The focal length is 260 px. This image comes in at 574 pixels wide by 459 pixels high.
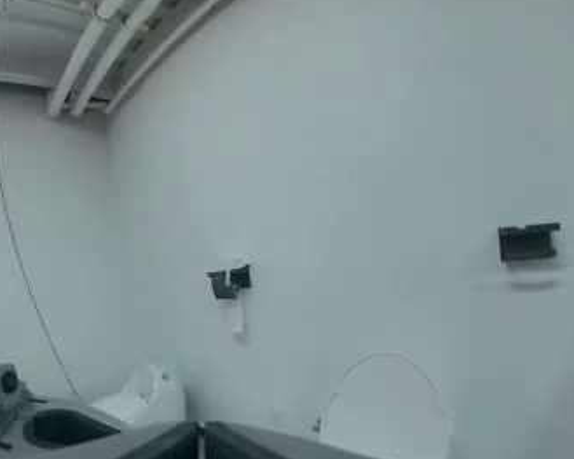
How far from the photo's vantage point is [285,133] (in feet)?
3.715

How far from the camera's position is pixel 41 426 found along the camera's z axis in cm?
9.5

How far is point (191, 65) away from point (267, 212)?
100.8cm

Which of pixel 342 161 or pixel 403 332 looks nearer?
pixel 403 332

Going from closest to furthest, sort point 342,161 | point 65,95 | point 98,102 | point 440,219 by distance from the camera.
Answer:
point 440,219, point 342,161, point 65,95, point 98,102

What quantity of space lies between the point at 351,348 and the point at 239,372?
57.8cm

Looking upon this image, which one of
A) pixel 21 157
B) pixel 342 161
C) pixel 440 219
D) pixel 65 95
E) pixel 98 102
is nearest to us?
pixel 440 219

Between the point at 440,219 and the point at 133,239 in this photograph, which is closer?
the point at 440,219

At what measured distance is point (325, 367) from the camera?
99.5 centimetres

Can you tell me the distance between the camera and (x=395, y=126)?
94.3cm

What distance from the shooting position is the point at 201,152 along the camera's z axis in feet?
4.386

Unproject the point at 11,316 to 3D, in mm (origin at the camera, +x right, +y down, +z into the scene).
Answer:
(-1560, 436, 916)

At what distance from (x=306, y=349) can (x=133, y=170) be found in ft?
5.119

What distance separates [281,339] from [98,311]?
1.275 meters

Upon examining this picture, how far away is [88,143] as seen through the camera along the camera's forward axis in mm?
1665

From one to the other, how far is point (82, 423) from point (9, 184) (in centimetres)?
191.3

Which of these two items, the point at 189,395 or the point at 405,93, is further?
the point at 189,395

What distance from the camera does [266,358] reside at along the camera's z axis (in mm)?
1112

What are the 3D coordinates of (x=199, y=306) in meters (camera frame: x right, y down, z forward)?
(-0.450, 0.402, 1.304)

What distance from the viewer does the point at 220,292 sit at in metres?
1.148

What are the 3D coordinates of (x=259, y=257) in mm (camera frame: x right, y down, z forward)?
(-118, 120, 1164)

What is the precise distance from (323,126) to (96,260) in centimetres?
160.1

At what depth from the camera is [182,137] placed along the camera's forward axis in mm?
1403
